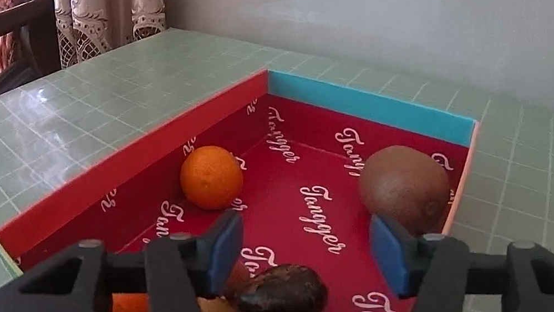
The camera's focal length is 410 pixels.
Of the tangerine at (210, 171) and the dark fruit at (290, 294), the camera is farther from the tangerine.
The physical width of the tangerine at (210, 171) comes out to 0.038 m.
